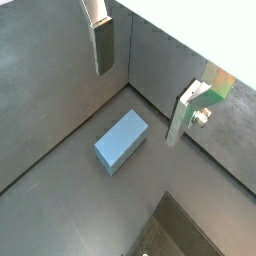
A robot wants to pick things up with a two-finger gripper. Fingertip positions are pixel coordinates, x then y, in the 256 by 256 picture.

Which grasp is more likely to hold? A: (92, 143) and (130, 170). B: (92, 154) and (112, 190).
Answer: A

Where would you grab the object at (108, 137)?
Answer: [[109, 128], [137, 161]]

